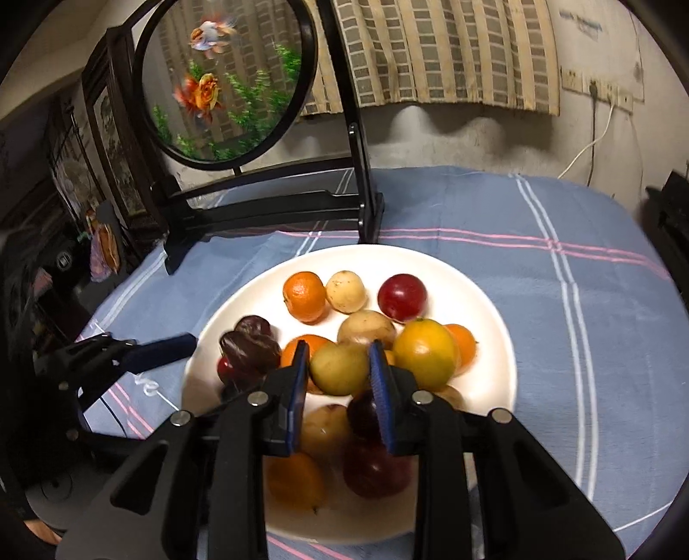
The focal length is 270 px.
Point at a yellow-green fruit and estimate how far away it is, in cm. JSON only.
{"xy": [340, 368], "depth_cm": 10.8}
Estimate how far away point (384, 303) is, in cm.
20.8
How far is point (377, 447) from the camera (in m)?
0.119
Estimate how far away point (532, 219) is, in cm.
25.9
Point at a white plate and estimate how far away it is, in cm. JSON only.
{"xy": [478, 302], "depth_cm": 18.7}
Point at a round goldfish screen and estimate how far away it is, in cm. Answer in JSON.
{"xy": [224, 82], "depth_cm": 23.0}
